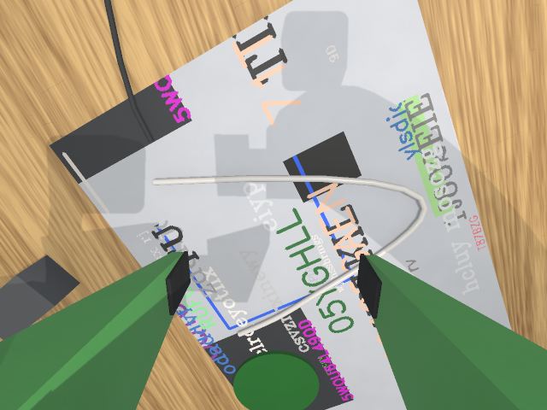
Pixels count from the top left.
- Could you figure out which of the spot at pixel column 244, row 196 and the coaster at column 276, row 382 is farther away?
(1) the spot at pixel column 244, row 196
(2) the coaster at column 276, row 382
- (2)
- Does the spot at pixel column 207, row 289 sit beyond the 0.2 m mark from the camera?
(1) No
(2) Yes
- (2)
